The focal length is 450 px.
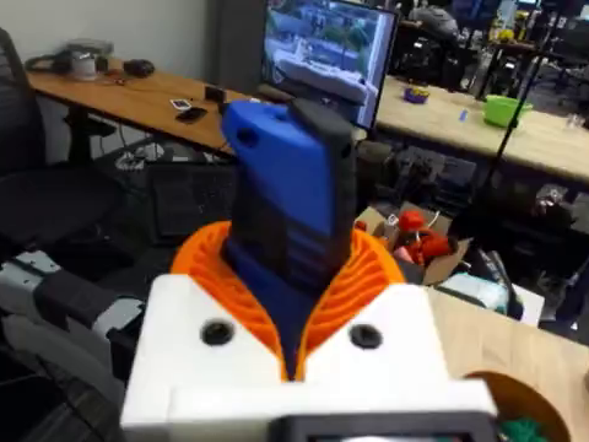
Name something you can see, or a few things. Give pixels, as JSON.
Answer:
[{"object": "blue screwdriver", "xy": [290, 184]}]

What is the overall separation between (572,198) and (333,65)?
88.77 inches

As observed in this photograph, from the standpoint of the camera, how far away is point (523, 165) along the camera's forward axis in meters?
2.087

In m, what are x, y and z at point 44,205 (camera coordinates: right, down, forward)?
(-0.897, -0.055, 1.578)

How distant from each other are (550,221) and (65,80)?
2.323m

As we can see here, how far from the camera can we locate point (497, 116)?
94.84 inches

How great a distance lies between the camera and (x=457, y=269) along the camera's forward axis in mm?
1144

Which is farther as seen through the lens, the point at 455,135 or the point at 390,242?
the point at 455,135

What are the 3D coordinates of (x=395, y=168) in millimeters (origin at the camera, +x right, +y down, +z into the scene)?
(672, -348, 3017)

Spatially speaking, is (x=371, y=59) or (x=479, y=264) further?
(x=371, y=59)

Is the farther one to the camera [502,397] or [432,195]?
[432,195]

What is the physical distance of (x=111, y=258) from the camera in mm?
2031

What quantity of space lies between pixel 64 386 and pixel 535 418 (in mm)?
1389

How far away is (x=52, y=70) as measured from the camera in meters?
1.853

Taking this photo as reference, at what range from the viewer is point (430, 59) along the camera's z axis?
2.876 meters

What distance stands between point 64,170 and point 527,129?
7.564 feet

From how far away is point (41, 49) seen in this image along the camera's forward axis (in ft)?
6.555

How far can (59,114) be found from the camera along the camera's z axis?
88.05 inches
